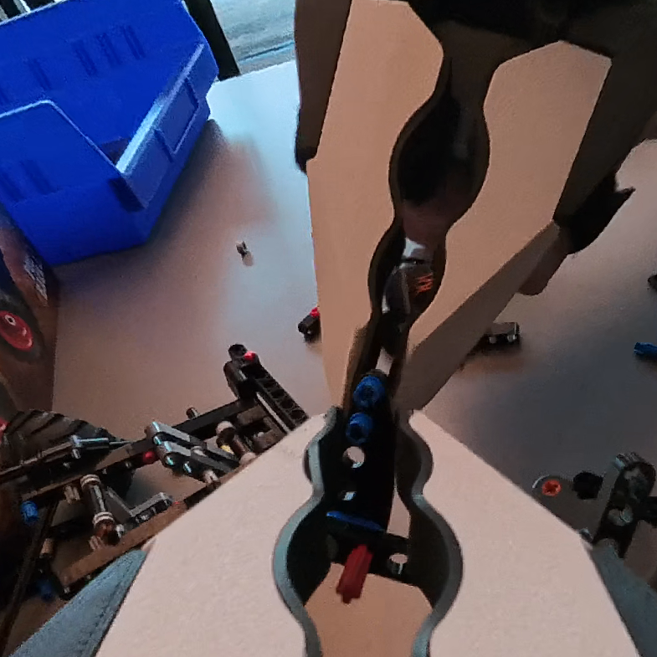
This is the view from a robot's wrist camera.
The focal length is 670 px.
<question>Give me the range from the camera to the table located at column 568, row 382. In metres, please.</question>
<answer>approximately 0.278 m</answer>
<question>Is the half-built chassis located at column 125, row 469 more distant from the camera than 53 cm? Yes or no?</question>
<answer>no</answer>
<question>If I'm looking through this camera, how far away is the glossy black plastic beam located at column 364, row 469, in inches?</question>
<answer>approximately 5.4 in</answer>
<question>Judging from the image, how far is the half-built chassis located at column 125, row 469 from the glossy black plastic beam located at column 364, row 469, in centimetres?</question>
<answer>approximately 16.3 cm</answer>
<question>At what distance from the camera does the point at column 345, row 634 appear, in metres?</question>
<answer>approximately 0.222 m</answer>
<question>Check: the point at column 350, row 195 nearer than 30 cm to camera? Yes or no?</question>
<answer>yes</answer>
